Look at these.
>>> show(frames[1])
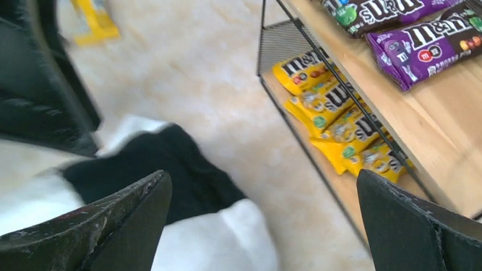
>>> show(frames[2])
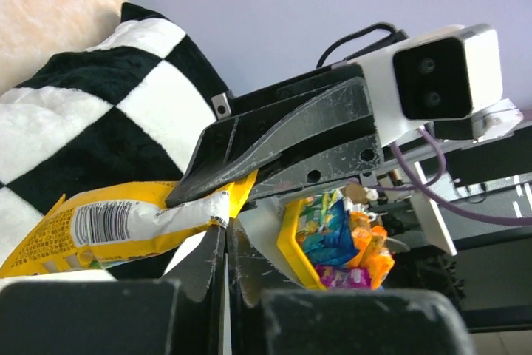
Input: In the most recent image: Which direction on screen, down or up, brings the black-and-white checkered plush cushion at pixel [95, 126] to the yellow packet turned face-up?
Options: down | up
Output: down
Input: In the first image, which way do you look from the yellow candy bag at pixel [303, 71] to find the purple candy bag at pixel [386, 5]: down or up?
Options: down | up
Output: up
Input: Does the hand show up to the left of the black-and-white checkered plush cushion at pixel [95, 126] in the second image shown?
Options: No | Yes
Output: No
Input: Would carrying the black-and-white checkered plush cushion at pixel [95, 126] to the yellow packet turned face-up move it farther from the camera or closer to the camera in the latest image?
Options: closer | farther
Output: closer
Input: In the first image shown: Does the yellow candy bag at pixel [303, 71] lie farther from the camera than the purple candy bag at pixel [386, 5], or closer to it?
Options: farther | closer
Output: farther
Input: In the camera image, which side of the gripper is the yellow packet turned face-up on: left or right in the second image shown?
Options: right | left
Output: left
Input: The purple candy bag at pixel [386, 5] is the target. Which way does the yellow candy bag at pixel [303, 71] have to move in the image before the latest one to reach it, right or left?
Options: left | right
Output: right
